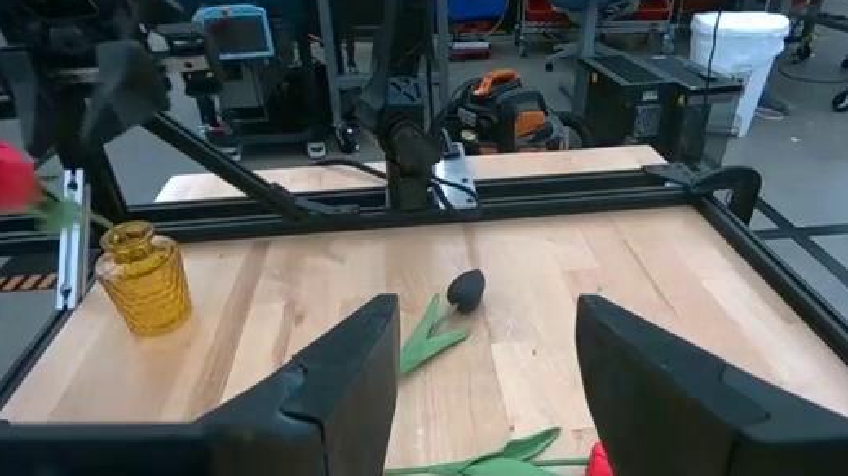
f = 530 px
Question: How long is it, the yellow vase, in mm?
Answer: around 109 mm

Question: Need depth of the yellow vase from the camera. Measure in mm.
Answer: around 478 mm

